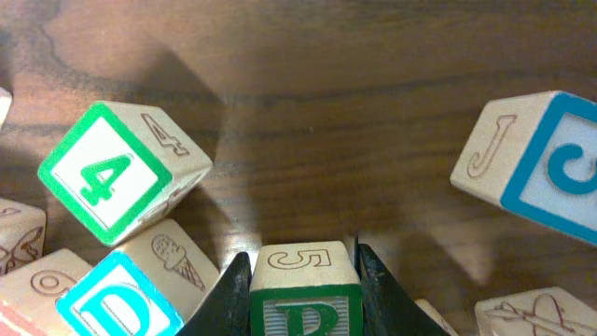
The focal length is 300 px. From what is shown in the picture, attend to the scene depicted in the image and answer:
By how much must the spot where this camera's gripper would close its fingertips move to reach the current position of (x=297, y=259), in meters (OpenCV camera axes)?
(0.001, -0.008, -0.005)

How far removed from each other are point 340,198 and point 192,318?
6.2 cm

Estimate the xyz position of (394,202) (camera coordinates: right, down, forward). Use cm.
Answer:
(3.4, 1.2, 10.6)

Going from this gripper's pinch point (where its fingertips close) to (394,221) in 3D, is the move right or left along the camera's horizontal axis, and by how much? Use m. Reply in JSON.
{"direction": "right", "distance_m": 0.035}

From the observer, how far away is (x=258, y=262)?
0.297ft

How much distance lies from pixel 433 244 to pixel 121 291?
0.331 feet

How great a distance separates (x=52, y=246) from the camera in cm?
12.1

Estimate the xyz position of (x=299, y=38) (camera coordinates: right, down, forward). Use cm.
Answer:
(0.1, -4.4, 10.3)

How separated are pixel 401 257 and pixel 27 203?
147 millimetres

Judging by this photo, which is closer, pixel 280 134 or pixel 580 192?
pixel 580 192

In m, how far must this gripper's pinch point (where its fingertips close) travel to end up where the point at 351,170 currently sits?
0.041

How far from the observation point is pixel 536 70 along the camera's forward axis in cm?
9.7

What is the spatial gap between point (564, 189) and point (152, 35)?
0.131 meters

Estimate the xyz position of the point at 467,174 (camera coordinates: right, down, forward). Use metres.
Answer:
(0.053, 0.002, 0.093)

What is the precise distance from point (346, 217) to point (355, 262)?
1.7cm

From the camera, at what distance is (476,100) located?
10.0cm

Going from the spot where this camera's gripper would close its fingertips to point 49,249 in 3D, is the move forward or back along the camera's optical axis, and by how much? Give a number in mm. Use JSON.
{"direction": "forward", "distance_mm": 26}

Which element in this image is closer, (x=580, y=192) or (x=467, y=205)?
(x=580, y=192)

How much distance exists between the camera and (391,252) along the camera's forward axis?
0.355ft

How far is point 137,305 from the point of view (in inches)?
3.40

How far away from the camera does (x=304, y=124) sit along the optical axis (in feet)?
0.347

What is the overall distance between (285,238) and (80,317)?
67mm

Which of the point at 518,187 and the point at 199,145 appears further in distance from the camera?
the point at 199,145

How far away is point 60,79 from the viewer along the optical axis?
11.2 cm

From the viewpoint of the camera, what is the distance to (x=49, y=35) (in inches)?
4.36
